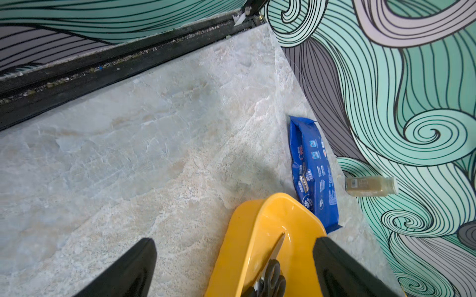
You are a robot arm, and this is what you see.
Forward distance along the approach axis, fingertips to the scissors? Answer: The scissors are 6.3 cm ahead.
the move, not forward, that aims the claw at the scissors? Answer: The move is 4.6 cm right and 16.9 cm down.
